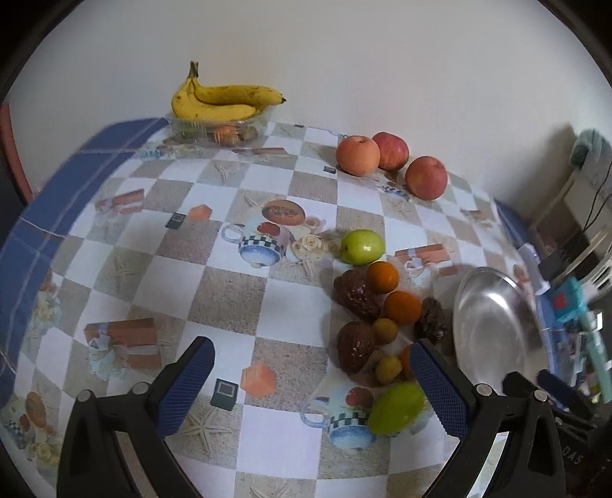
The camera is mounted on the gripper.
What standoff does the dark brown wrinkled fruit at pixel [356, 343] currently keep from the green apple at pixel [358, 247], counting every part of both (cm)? 7 centimeters
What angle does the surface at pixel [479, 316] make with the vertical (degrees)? 87°
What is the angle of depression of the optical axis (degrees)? 52°
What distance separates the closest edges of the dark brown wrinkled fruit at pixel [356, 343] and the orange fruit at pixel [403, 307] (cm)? 3 centimeters
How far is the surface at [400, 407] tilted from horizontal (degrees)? 8°
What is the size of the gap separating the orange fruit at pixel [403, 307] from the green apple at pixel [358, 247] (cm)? 4 centimeters
